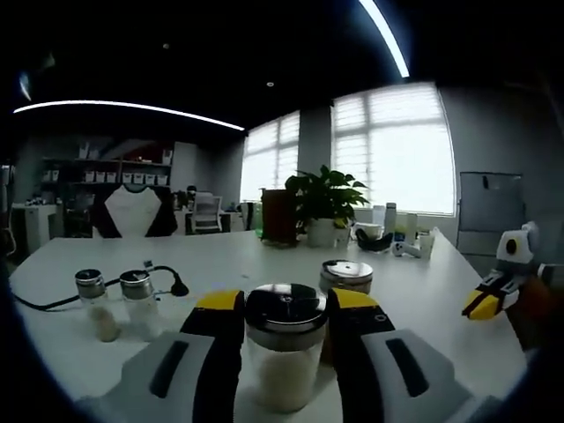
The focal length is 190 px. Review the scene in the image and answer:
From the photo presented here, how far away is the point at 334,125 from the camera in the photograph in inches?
103.78

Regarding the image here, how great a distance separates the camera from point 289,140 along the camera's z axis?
3.30m

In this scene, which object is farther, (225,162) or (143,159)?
(225,162)

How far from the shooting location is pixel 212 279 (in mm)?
388

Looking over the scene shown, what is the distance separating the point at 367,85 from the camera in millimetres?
2165

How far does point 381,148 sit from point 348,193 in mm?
1838

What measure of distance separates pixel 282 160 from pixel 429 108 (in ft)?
8.80

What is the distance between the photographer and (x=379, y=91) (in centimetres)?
207.2

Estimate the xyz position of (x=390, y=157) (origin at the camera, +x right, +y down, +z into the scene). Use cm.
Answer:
(132.6, -66.4, 206.3)

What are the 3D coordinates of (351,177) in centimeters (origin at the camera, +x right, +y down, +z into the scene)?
(28.5, -14.1, 79.5)

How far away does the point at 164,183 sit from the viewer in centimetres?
391.8

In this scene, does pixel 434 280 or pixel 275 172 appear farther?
pixel 275 172

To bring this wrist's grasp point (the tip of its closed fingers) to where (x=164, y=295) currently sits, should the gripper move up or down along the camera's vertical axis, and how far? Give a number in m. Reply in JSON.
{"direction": "down", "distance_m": 0.115}

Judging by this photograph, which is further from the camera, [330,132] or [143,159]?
[143,159]

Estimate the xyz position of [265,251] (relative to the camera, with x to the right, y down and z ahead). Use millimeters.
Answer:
(-84, 162, 688)

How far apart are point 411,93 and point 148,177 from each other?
5.52 metres

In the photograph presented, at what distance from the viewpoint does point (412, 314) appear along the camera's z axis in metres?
0.24

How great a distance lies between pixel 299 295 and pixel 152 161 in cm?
513.4

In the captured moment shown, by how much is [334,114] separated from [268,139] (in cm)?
159.2

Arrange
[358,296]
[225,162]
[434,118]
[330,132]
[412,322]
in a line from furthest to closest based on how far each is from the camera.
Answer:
[225,162] → [330,132] → [434,118] → [412,322] → [358,296]

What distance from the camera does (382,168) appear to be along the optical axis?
215.1 cm

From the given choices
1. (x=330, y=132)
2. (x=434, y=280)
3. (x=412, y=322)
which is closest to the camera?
(x=412, y=322)

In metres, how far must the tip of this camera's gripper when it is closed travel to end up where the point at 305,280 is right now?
0.33

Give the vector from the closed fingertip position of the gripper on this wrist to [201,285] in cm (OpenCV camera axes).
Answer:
(-18.7, 11.6, 22.6)

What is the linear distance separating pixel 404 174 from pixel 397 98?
110.5 centimetres

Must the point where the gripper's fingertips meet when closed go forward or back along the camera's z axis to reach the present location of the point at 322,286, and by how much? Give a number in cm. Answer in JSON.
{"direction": "forward", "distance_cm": 4.7}

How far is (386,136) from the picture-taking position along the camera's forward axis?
82.24 inches
